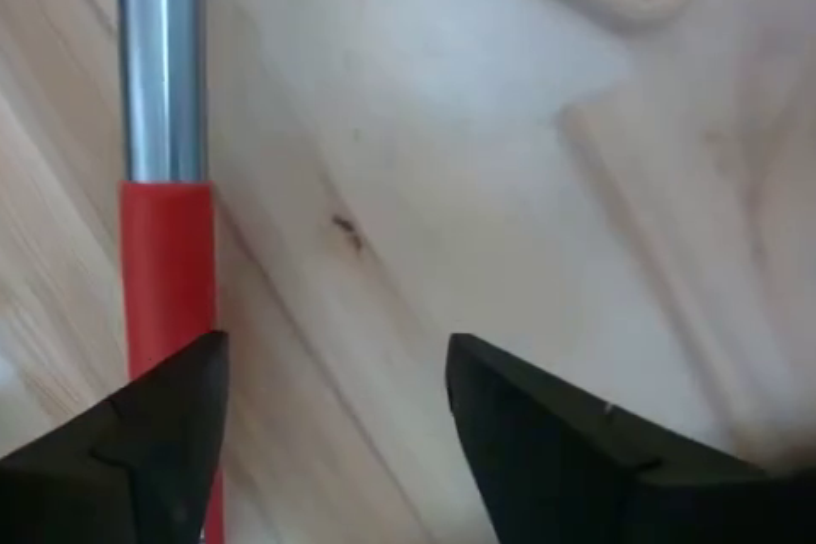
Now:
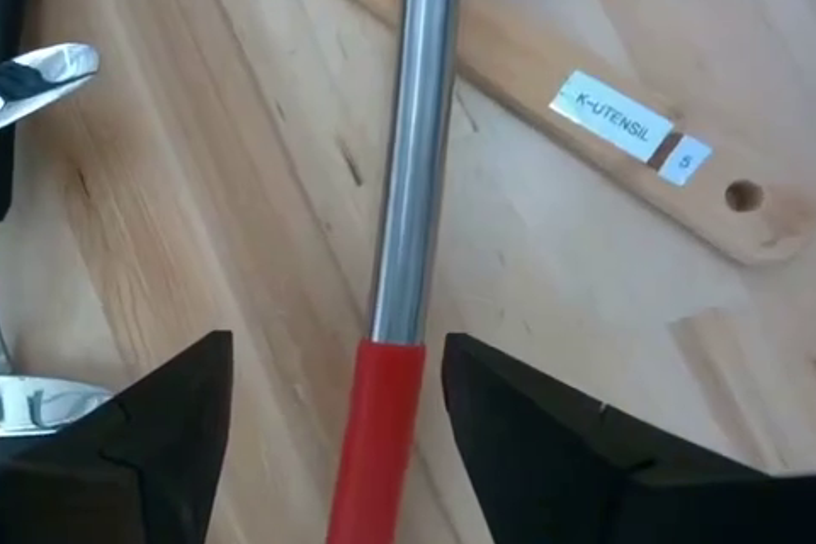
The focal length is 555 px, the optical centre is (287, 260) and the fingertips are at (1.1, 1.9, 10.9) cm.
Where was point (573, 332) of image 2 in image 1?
[442, 143]
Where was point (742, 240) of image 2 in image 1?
out of view
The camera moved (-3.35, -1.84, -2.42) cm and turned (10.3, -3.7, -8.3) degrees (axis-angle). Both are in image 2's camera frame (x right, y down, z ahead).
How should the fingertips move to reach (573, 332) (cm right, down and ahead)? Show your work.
Match in image 1: (442, 143)
Lens distortion: small
With the camera's turn undone = (442, 143) rotated by (-10.3, 3.7, 8.3) degrees = (486, 269)
Parallax in x = 486 - 573 = -87 px
Pixels from centre = 486 - 287 = 199 px
Depth = (focal length * move right - pixels from centre * move ahead) / parallax = (555 * (-3.35) - 199 * (-2.42)) / (-87) = (-1859.25 - (-481.58)) / (-87) = -1377.67 / (-87) = 15.8 cm
Right of the camera = (x - centre x) * depth / focal length = (573 - 287) * 15.8 / 555 = 8.1 cm
Down from the camera = (y - centre y) * depth / focal length = (332 - 260) * 15.8 / 555 = 2.0 cm
From the fingertips = (right, down, depth) - fingertips = (8.1, 2.0, 15.8) - (1.1, 1.9, 10.9) = (7.0, 0.1, 4.9) cm
Is that point where the fingertips would close? no
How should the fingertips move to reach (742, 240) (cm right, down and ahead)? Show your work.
Match in image 1: out of view, so can't triangulate
Depth ≈ 14.3 cm
Right of the camera ≈ 11.9 cm
Down from the camera ≈ -0.5 cm
From the fingertips = (right, down, depth) - fingertips = (11.9, -0.5, 14.3) - (1.1, 1.9, 10.9) = (10.8, -2.4, 3.4) cm
Is that point where the fingertips would close? no
